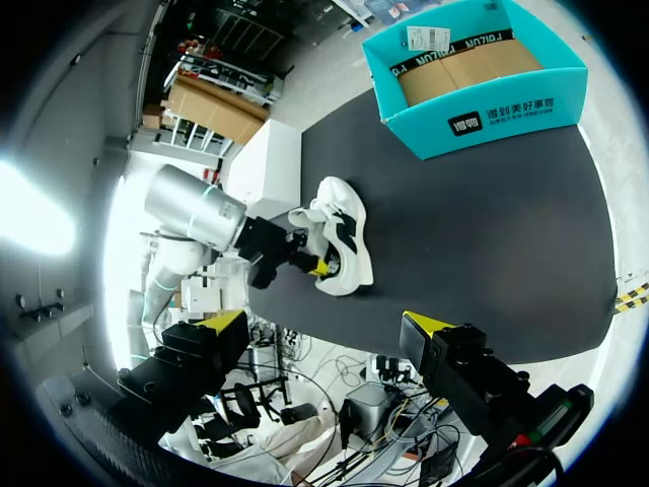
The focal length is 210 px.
Distance of the spot at pixel (501, 251) from camera < 60 centimeters? Answer yes or no.
Answer: yes
Give the depth of the spot at pixel (270, 238) relative to the camera. Reply in plain English.
Answer: About 36.3 centimeters from the camera.
nearer the camera? the spot at pixel (305, 93) or the spot at pixel (441, 164)
Reply in plain English.
Answer: The spot at pixel (441, 164), by the look of it.
Depth of the spot at pixel (256, 321) from the viewer? Reply in plain English.
Answer: Looks like 219.2 centimeters.
